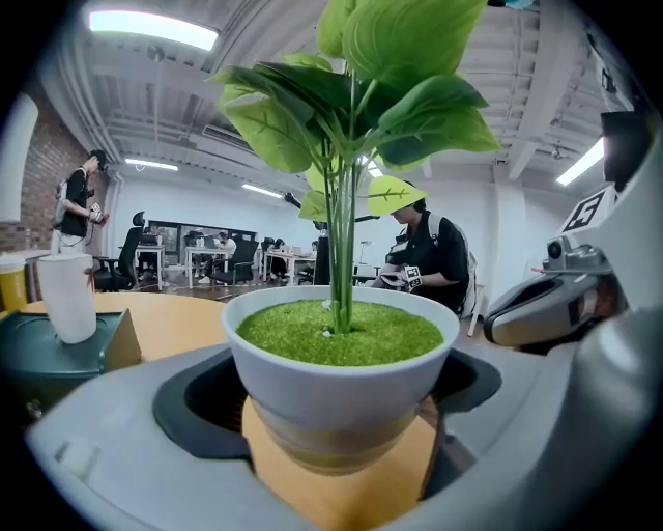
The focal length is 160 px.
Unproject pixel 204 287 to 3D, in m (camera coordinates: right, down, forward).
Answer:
(-2.482, 0.459, 2.473)

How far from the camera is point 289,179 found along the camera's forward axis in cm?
387.7

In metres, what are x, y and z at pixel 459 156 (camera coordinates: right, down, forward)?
(2.300, -1.996, 2.112)

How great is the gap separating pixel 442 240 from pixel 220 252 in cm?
340.7

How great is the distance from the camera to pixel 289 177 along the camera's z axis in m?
3.84

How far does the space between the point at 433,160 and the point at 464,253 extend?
2913 millimetres

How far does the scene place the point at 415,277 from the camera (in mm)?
762

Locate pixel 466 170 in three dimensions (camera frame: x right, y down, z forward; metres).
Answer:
(2.585, -1.834, 2.281)

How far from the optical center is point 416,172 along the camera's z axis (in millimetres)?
2824

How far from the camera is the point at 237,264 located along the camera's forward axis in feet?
6.06

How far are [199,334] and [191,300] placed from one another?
0.694 ft

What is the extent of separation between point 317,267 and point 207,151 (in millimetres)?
3610

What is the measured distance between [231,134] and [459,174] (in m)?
4.22

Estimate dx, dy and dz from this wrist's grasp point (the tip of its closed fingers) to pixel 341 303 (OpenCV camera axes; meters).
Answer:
(-0.004, -0.027, -0.006)

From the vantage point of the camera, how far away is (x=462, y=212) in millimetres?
2444

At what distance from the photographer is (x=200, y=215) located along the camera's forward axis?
3.48 m

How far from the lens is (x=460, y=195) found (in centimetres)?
242.7

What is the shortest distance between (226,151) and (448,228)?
356.3 centimetres

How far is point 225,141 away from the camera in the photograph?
6.221 feet
